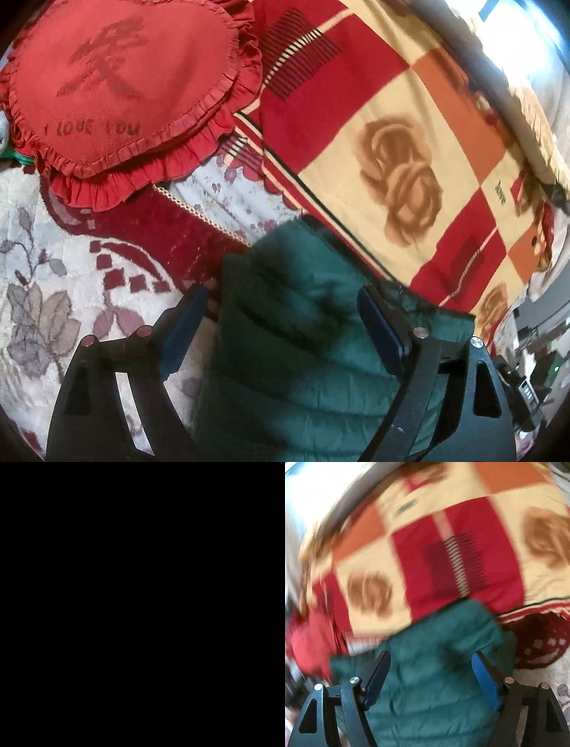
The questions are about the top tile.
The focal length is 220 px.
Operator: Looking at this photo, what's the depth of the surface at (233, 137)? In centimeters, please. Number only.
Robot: 28.9
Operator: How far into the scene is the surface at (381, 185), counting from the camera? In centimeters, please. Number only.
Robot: 31.0
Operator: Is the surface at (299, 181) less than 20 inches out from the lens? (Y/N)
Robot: Y
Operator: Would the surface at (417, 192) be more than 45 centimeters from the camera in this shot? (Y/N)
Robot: N
